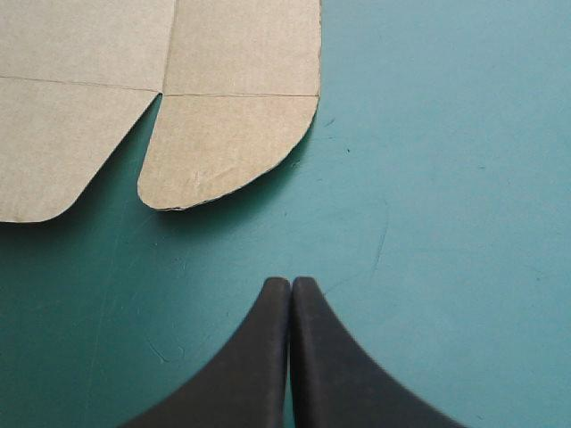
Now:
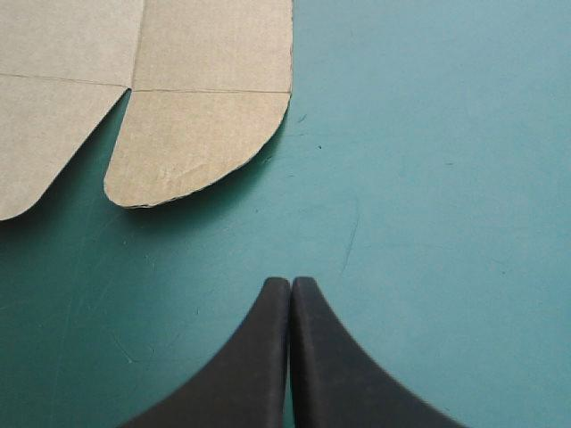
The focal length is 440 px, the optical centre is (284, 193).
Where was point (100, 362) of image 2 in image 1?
[133, 361]
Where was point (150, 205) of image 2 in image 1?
[182, 208]
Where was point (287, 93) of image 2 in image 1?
[315, 96]
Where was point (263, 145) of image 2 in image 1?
[292, 149]
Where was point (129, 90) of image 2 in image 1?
[160, 95]
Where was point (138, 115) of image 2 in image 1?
[169, 119]
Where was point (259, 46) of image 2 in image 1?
[287, 50]
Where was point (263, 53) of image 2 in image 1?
[292, 56]
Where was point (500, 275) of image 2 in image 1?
[534, 281]
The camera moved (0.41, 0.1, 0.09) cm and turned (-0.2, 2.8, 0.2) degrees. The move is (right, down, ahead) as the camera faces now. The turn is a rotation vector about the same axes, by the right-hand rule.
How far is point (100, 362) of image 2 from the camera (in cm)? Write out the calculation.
In image 1: (133, 361)
Lens distortion: small
Corrected for the turn = (133, 361) rotated by (0.2, -2.8, -0.2) degrees = (109, 363)
Disparity in x = 109 - 100 = 9 px, too small to triangulate
Estimated depth ≈ 21.0 cm
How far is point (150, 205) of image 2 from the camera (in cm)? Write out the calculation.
In image 1: (182, 208)
Lens distortion: small
Corrected for the turn = (182, 208) rotated by (0.2, -2.8, -0.2) degrees = (159, 207)
Disparity in x = 159 - 150 = 9 px, too small to triangulate
Estimated depth ≈ 22.2 cm
